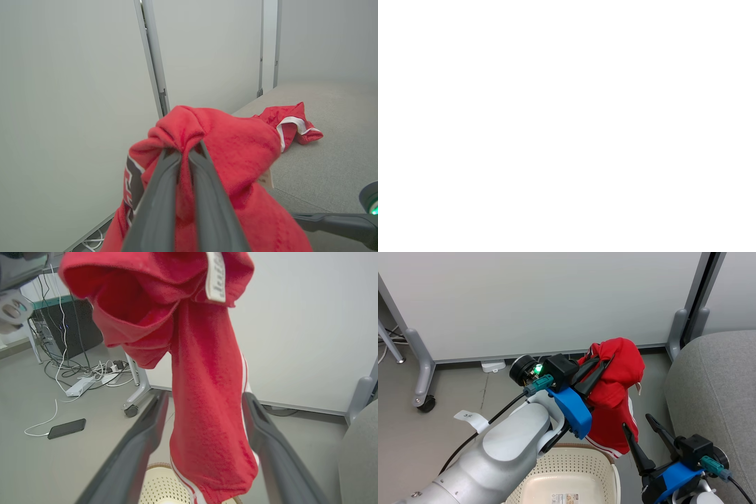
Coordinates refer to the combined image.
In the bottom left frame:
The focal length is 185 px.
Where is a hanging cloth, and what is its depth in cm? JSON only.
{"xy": [208, 404], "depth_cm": 13.3}
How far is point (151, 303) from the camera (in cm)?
9.0
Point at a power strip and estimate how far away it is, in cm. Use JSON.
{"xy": [79, 384], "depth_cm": 121.2}
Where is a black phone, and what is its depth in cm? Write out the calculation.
Pixel: (66, 429)
Edges: (49, 433), (85, 423)
Size in the image = √((85 − 49)² + (433 − 423)²) = 37 px
True size ≈ 16.8 cm
Distance from the camera = focal length × true size ÷ size in the image = 185 × 16.8 ÷ 37 = 84.0 cm
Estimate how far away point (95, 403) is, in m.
1.049
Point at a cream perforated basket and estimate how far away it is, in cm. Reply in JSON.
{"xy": [162, 486], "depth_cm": 52.3}
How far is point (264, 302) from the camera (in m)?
0.600
